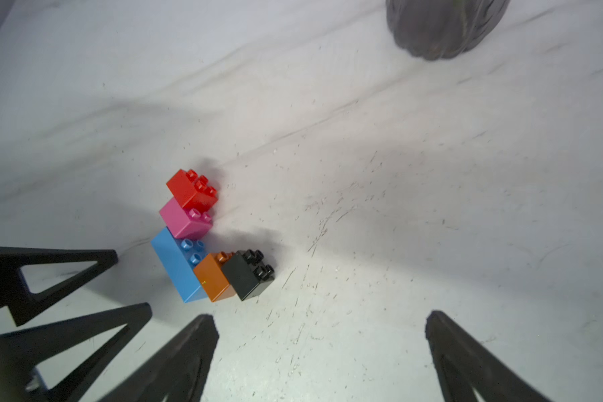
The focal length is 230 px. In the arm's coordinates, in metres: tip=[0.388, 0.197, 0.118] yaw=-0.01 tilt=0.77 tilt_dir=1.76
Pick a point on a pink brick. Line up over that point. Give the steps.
Pink brick: pixel (188, 224)
Spot straight below the gripper: (341, 298)
Offset right in the picture ≈ -0.129 m
Offset up in the picture ≈ 0.056 m
Picture right, in the arm's axes = (cos(yaw), sin(yaw)) = (cos(-0.01), sin(-0.01)) = (1.000, -0.010)
Picture up, in the arm's axes = (-sin(yaw), cos(yaw)) = (0.010, 1.000)
Move = offset right * picture right + offset up * picture up = -0.129 * (1.000, -0.010) + 0.056 * (0.010, 1.000) = (-0.128, 0.057) m
Target = tip + move = (0.388, 0.197) + (-0.128, 0.057) = (0.260, 0.254) m
Distance to move = sqrt((-0.128)^2 + 0.057^2) = 0.140 m
Lined up to begin with (within 0.02 m)? 0.140 >= 0.02, so no
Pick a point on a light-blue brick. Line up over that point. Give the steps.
Light-blue brick: pixel (179, 253)
Spot straight below the gripper: (341, 298)
Offset right in the picture ≈ -0.133 m
Offset up in the picture ≈ 0.033 m
Picture right, in the arm's axes = (cos(yaw), sin(yaw)) = (cos(-0.01), sin(-0.01)) = (1.000, -0.010)
Picture up, in the arm's axes = (-sin(yaw), cos(yaw)) = (0.010, 1.000)
Move = offset right * picture right + offset up * picture up = -0.133 * (1.000, -0.010) + 0.033 * (0.010, 1.000) = (-0.133, 0.034) m
Target = tip + move = (0.388, 0.197) + (-0.133, 0.034) = (0.255, 0.231) m
Distance to move = sqrt((-0.133)^2 + 0.034^2) = 0.137 m
Lined up to begin with (within 0.02 m)? 0.137 >= 0.02, so no
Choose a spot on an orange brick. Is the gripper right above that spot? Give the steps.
Orange brick: pixel (218, 288)
Spot straight below the gripper: (341, 298)
Offset right in the picture ≈ -0.095 m
Offset up in the picture ≈ 0.007 m
Picture right, in the arm's axes = (cos(yaw), sin(yaw)) = (cos(-0.01), sin(-0.01)) = (1.000, -0.010)
Picture up, in the arm's axes = (-sin(yaw), cos(yaw)) = (0.010, 1.000)
Move = offset right * picture right + offset up * picture up = -0.095 * (1.000, -0.010) + 0.007 * (0.010, 1.000) = (-0.095, 0.008) m
Target = tip + move = (0.388, 0.197) + (-0.095, 0.008) = (0.293, 0.205) m
Distance to move = sqrt((-0.095)^2 + 0.008^2) = 0.095 m
Lined up (within 0.02 m)? 0.095 >= 0.02, so no
